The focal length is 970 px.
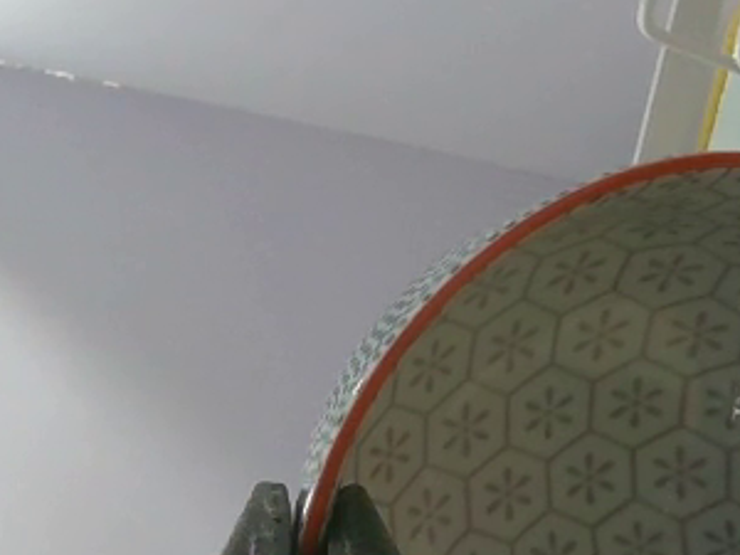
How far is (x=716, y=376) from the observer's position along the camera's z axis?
185 millimetres

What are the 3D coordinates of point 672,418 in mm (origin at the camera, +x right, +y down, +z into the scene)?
(58, 27, 186)

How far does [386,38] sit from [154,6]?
0.16m

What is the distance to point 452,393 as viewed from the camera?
17.3 cm

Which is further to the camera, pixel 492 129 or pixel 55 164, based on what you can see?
pixel 55 164

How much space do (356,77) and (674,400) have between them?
49.5 cm

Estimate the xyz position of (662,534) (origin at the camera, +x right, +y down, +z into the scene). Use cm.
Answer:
(5.6, 5.0, 18.5)

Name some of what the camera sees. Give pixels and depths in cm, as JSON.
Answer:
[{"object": "grey hexagon-patterned bowl", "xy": [649, 418], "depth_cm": 18.6}]

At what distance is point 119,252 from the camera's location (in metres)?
0.77

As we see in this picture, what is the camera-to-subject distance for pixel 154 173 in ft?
2.56

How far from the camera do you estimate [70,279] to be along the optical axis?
0.78 meters

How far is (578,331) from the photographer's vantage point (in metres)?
0.18

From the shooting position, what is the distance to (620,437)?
0.610ft

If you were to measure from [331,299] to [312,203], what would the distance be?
7.6cm

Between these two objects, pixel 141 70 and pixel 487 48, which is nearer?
pixel 487 48

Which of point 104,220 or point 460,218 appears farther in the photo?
point 104,220

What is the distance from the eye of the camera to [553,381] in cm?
18.2

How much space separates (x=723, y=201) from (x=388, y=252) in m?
0.56
